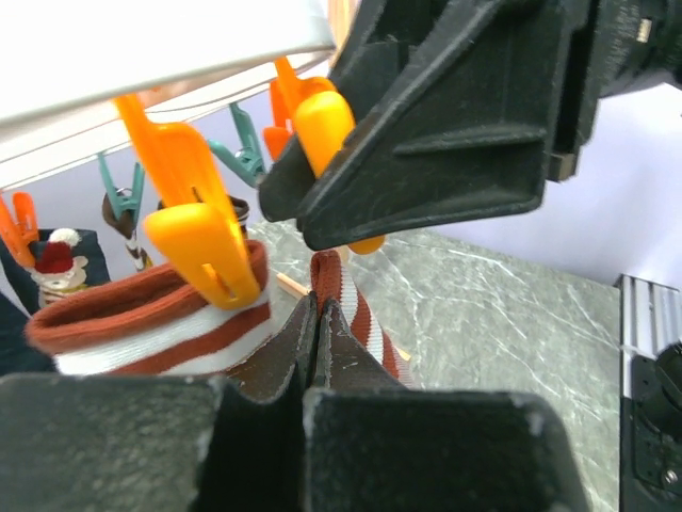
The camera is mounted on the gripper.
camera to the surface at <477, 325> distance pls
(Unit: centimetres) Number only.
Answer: 68.9
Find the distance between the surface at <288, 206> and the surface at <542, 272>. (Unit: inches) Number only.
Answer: 29.8
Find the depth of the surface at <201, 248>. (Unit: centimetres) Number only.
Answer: 9.6
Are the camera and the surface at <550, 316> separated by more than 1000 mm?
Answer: no
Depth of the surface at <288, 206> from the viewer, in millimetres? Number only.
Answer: 141
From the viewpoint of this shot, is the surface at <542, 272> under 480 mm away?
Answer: no
